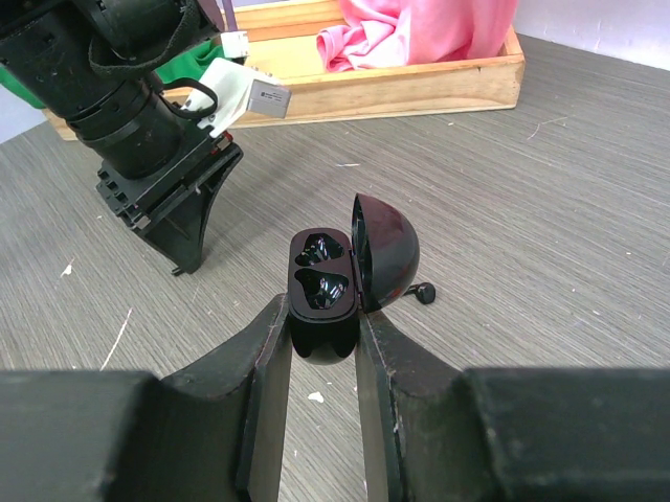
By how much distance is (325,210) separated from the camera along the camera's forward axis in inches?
15.23

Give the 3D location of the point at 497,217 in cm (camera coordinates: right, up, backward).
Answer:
(14.4, 3.3, -35.1)

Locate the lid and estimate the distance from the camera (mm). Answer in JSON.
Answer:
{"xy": [385, 249], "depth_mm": 113}

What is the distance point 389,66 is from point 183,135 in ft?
0.943

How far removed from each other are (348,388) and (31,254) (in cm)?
35.2

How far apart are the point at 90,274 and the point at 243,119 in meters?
0.240

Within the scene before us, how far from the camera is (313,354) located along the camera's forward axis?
11.8cm

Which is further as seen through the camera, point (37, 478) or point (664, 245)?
point (664, 245)

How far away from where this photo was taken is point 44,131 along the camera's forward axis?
0.566 metres

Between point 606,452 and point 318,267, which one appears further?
point 318,267

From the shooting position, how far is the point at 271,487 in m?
0.097

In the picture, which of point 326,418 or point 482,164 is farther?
point 482,164

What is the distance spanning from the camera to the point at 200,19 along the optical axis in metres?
0.214

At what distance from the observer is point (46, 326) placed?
0.350m

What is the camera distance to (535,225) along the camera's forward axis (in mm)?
339

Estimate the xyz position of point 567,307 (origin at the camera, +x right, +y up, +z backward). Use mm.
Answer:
(170, -37, -290)

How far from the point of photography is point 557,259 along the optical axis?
316 mm

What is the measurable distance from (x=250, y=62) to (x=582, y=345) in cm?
54.4

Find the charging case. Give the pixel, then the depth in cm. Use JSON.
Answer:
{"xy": [322, 293], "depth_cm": 12.2}
